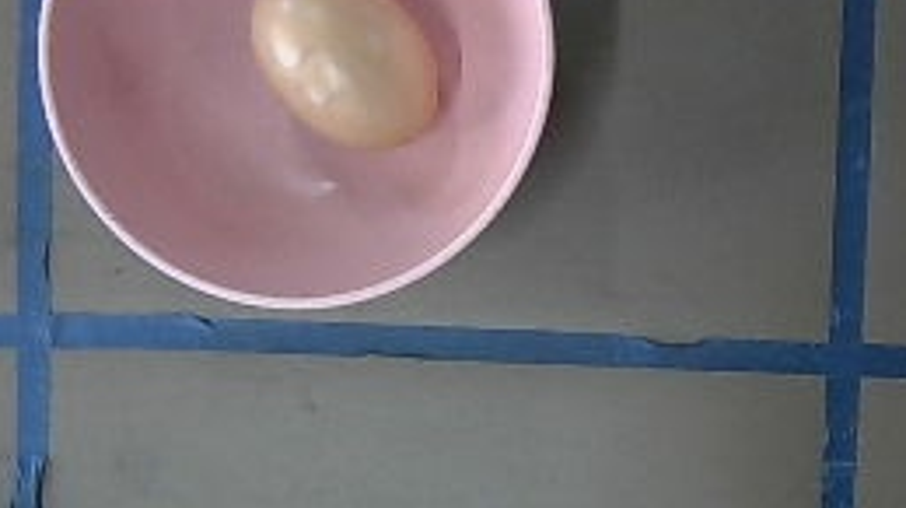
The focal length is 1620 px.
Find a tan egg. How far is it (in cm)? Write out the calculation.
Pixel: (341, 47)
Endpoints: (291, 109), (397, 2)
Size in the image = √((397 - 291)² + (109 - 2)²) = 151 px
Actual size ≈ 4.3 cm
Distance = focal length · actual size / size in the image = 1620 · 4.3 / 151 = 46.1 cm
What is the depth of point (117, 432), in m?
0.480
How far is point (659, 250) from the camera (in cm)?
47.5
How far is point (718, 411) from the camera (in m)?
0.476
